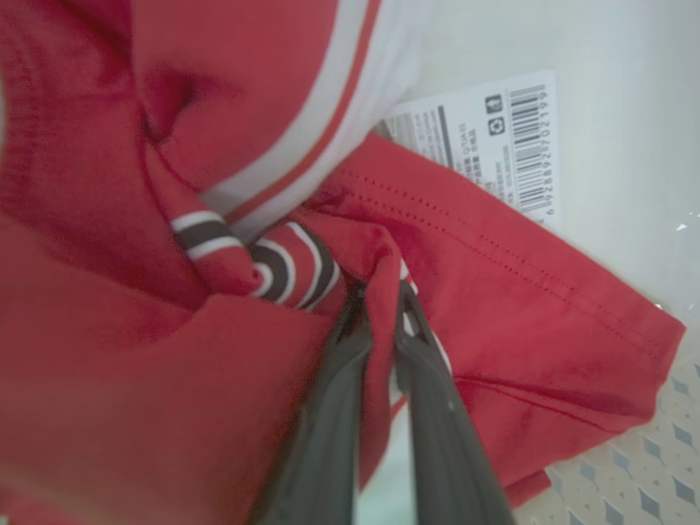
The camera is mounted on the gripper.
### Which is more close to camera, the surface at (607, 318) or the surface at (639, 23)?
surface at (639, 23)

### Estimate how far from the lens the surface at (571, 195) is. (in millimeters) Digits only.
135

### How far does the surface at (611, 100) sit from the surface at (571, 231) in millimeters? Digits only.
51

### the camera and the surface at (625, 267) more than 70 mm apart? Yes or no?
Yes

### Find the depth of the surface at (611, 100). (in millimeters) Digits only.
123

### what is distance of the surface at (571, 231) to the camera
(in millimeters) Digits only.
140

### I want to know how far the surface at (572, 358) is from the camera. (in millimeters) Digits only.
145

